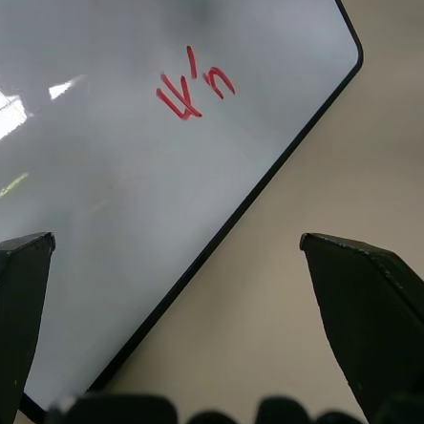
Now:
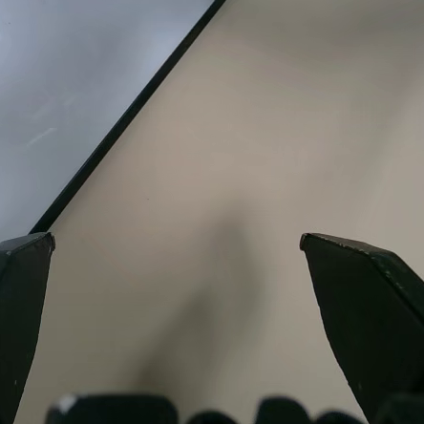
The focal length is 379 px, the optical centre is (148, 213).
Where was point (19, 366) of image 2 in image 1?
on the gripper
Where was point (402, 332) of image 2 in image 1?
on the gripper
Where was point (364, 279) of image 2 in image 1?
on the gripper
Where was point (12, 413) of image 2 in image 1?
on the gripper
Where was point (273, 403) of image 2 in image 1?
on the gripper
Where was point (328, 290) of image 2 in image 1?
on the gripper
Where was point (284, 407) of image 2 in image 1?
on the gripper
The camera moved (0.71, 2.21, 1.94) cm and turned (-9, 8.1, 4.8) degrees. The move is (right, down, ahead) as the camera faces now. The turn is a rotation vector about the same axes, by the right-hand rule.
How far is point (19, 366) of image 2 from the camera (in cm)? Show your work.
In image 1: it moves with the camera, so can't triangulate
Depth ≈ 7.5 cm
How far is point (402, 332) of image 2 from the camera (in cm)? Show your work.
In image 1: it moves with the camera, so can't triangulate
Depth ≈ 6.5 cm
